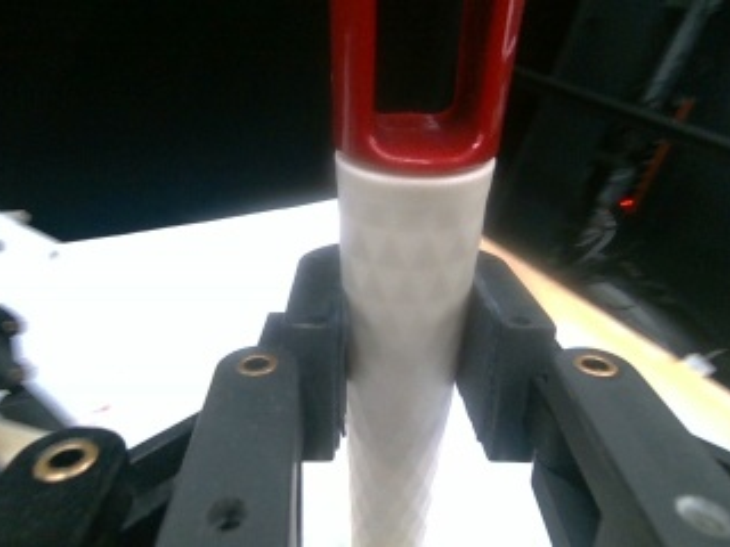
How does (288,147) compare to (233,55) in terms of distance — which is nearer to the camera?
(233,55)

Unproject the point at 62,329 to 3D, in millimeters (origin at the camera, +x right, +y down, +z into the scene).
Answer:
(-194, 36, 314)

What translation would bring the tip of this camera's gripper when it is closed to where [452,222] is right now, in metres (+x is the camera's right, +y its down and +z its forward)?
(0.006, -0.014, -0.036)

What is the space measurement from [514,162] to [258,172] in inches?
27.32

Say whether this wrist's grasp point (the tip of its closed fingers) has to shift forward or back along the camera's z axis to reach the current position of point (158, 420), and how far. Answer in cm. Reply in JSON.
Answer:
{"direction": "forward", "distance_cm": 15.7}

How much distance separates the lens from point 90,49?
0.893 metres

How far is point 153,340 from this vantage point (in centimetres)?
31.9

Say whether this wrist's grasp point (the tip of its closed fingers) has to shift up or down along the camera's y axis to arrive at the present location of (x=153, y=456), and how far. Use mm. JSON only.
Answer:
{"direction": "down", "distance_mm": 18}

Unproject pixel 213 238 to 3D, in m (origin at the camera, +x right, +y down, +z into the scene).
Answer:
(-0.135, -0.032, 0.441)

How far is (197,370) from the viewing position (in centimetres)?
30.5

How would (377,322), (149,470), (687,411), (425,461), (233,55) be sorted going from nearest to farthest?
(149,470), (377,322), (425,461), (687,411), (233,55)

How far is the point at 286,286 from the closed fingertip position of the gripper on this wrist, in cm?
29.4

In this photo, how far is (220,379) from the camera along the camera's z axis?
0.068 metres

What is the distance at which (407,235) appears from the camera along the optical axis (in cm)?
7.7

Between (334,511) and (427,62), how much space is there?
4.223 ft

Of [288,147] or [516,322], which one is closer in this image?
[516,322]

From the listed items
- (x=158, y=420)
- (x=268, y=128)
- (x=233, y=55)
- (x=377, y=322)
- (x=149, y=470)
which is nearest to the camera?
(x=149, y=470)

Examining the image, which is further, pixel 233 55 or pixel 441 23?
pixel 441 23

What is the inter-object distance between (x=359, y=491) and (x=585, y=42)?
1.415 meters

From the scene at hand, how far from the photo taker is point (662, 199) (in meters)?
1.709

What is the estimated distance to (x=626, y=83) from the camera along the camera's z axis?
1.441 meters

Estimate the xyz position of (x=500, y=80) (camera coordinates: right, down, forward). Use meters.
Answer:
(0.020, -0.028, 0.072)

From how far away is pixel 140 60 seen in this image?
960mm

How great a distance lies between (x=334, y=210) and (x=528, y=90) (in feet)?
3.122

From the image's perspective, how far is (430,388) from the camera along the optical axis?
93 millimetres

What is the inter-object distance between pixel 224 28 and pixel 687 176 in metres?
1.482

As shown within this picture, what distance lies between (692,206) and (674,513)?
1.886m
